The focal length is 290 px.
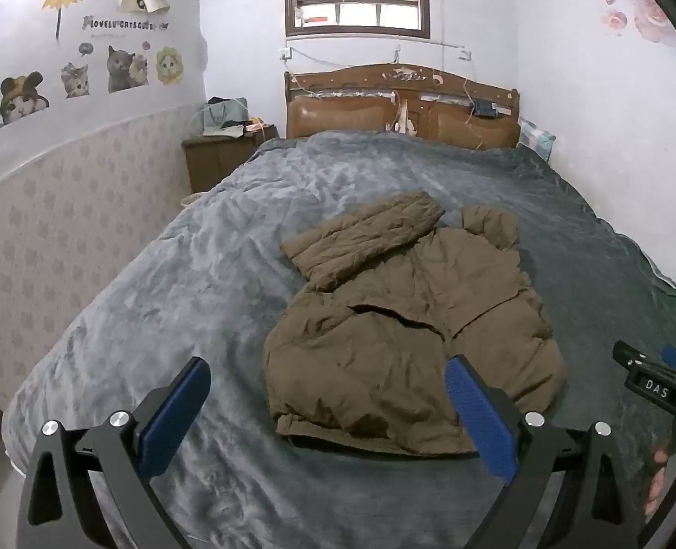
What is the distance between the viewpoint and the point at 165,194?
1667 millimetres

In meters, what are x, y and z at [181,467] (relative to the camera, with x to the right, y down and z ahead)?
(-0.196, 0.245, 0.260)

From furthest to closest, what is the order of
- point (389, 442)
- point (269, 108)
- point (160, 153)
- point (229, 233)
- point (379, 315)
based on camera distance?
point (269, 108), point (160, 153), point (229, 233), point (379, 315), point (389, 442)

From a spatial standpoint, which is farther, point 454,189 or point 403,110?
point 403,110

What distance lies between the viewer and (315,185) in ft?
3.43

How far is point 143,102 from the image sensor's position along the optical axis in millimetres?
1241

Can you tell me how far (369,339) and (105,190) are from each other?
5.226 ft

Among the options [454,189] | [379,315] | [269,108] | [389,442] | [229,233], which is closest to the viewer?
[389,442]

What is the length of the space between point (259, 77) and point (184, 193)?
3.858 ft

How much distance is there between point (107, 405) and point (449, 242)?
0.75 m

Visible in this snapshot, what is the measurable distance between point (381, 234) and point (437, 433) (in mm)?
453

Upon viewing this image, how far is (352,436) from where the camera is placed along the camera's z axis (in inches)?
11.33

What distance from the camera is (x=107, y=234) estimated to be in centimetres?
118.2

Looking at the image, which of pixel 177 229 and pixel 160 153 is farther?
pixel 160 153

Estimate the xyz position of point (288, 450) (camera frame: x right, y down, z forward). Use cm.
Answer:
(-6.0, 22.0, 30.4)

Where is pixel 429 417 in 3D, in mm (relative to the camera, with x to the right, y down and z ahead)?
(114, 174, 306)

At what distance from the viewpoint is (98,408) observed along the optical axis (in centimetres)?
30.1

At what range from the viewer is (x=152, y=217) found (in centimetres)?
156.2

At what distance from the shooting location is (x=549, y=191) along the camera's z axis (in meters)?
1.22

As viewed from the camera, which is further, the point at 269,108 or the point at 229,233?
the point at 269,108

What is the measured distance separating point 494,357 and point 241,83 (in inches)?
103.30

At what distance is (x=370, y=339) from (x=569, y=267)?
0.73 meters

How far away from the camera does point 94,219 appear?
1071 mm
